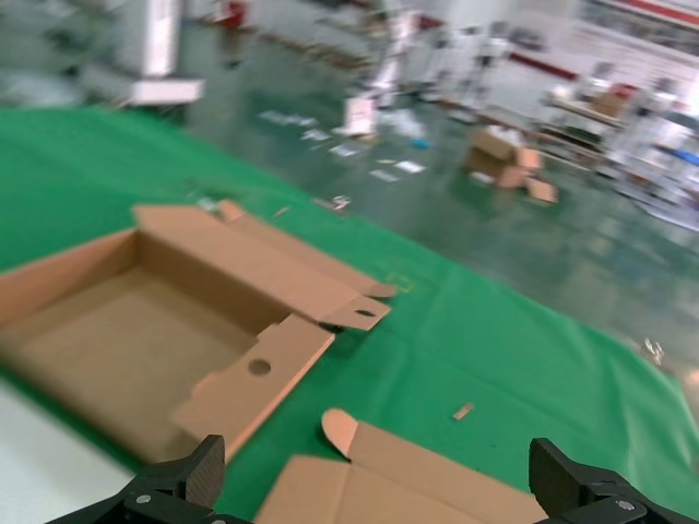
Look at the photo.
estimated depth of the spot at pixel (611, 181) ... 17 feet.
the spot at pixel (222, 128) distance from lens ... 11 feet.
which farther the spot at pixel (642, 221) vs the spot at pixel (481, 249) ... The spot at pixel (642, 221).
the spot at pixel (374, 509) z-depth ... 1 foot.
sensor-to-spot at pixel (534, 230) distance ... 11 feet.
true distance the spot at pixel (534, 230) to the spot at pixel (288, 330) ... 11 feet.
